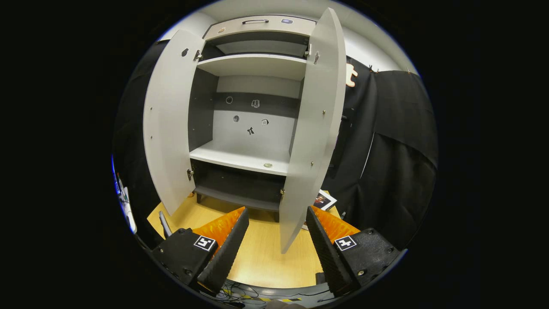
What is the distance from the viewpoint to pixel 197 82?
35.0cm

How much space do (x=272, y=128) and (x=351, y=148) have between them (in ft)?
2.252

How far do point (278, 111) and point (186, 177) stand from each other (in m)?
0.554

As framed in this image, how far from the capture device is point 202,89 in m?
0.410

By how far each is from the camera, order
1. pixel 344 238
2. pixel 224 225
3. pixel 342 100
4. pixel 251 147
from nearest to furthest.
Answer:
pixel 344 238
pixel 224 225
pixel 342 100
pixel 251 147

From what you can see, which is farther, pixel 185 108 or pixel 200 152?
pixel 200 152

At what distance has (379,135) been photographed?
29.22 inches

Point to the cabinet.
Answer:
(248, 154)

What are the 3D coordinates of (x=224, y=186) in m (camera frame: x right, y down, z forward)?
(-0.242, 0.116, 0.587)

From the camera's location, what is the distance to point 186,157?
0.445 m

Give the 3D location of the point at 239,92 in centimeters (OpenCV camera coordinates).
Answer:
(-18.4, -42.0, 54.8)

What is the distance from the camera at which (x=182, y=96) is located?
30.6 cm

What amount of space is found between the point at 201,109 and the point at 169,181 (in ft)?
1.272

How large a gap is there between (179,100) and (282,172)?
497mm

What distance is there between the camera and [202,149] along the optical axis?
0.523 m

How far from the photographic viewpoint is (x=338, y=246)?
6.2cm

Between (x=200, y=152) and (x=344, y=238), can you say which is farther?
(x=200, y=152)

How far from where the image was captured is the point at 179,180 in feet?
1.327
